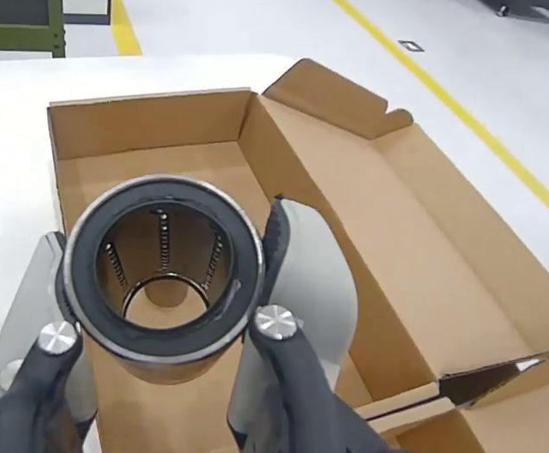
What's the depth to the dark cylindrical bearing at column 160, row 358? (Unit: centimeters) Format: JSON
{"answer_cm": 9.3}

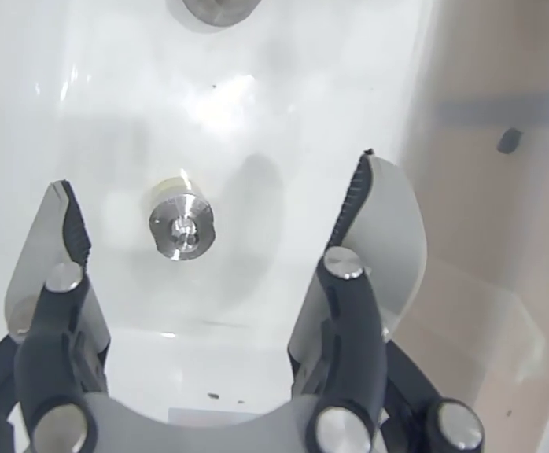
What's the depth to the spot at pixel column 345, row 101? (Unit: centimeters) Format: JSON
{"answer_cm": 18.3}

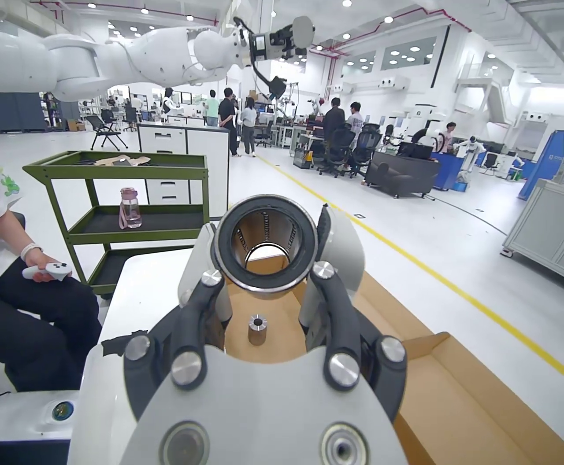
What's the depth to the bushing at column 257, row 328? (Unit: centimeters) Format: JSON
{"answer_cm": 40.6}

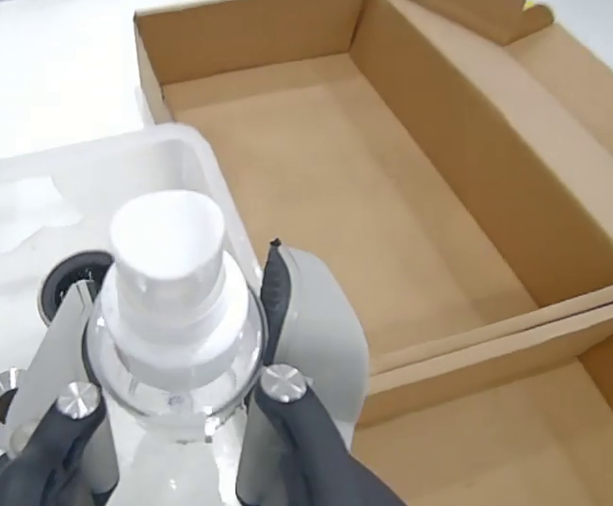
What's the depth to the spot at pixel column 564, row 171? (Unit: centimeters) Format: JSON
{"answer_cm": 31.9}

